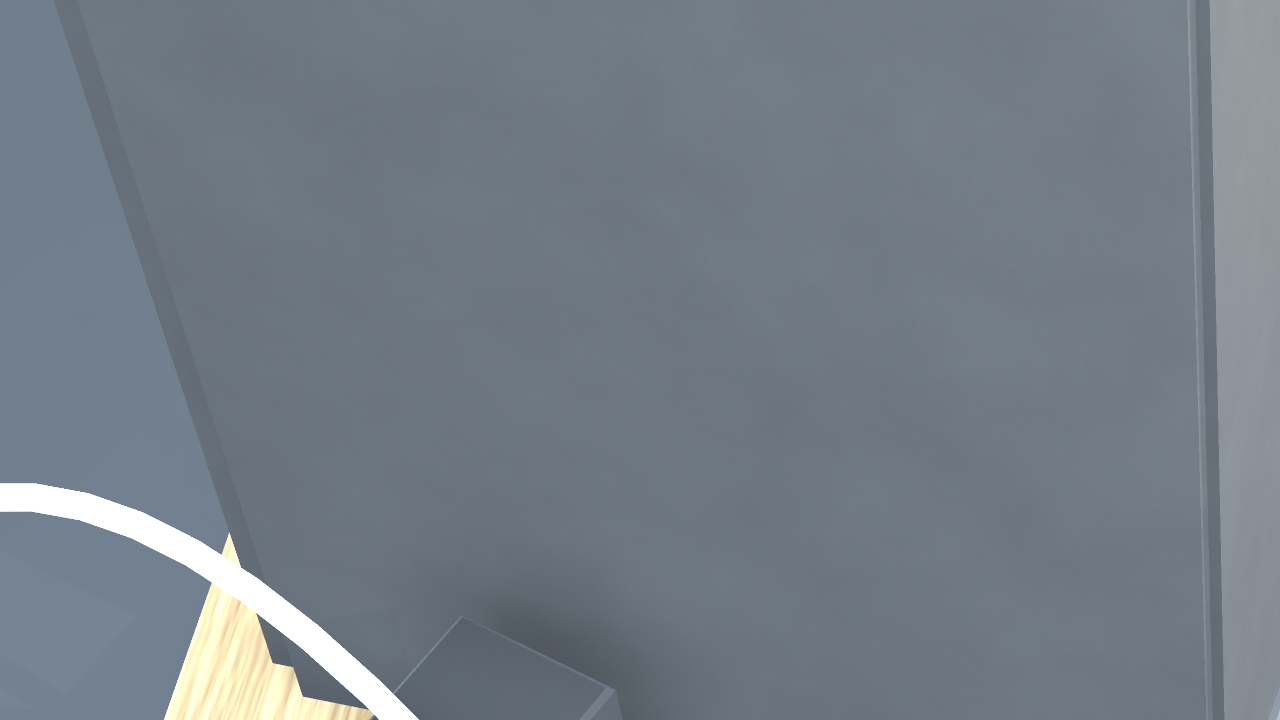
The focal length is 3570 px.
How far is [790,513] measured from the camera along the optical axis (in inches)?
41.37

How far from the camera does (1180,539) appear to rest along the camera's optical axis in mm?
1001

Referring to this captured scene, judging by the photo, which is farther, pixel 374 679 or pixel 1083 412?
pixel 374 679

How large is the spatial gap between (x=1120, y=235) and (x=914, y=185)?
55 mm

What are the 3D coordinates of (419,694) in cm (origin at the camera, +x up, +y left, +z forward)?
(-10.4, 6.9, 110.8)

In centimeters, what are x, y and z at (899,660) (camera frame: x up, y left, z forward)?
(-9.2, -7.9, 108.6)

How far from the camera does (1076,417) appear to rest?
977mm

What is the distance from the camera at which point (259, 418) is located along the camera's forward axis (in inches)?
43.48

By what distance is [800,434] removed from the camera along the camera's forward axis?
3.354 feet

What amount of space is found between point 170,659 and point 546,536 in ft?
0.644

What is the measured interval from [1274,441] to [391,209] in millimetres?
279

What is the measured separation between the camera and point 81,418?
132.0 centimetres

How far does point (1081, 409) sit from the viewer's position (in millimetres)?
974

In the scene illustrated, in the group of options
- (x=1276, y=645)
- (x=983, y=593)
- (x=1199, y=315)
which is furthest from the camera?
(x=1276, y=645)

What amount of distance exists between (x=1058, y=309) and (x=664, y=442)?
0.148m

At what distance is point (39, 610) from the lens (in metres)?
1.258

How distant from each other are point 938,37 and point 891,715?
0.291 meters

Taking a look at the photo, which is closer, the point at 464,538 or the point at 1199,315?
the point at 1199,315

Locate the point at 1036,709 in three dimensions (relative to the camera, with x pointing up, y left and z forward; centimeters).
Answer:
(-10.6, -12.0, 108.2)

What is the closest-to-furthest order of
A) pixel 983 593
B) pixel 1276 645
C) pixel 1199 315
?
pixel 1199 315 → pixel 983 593 → pixel 1276 645

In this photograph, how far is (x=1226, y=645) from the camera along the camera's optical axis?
1049 mm

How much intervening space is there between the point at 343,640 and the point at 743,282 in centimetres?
26.2
